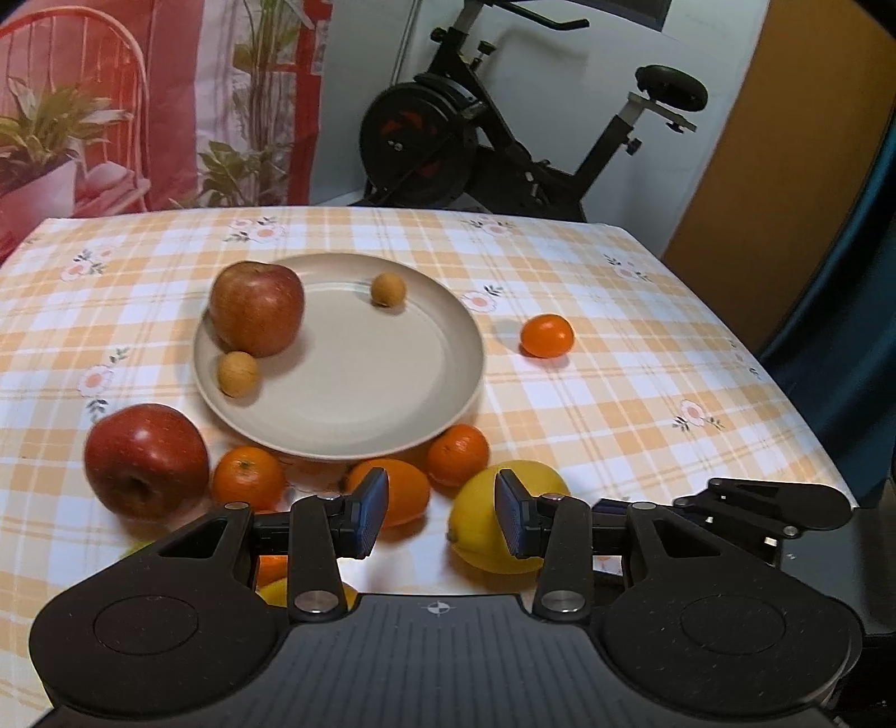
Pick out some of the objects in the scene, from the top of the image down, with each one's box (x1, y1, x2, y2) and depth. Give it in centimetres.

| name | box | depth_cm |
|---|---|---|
| black exercise bike | [360, 0, 708, 222] | 118.5 |
| beige plate | [193, 253, 485, 460] | 27.1 |
| red apple | [208, 261, 305, 358] | 22.7 |
| small brown longan | [371, 273, 407, 307] | 31.5 |
| yellow round fruit | [217, 351, 260, 398] | 22.6 |
| red apple | [84, 404, 210, 520] | 15.1 |
| yellow round fruit | [446, 460, 570, 574] | 17.7 |

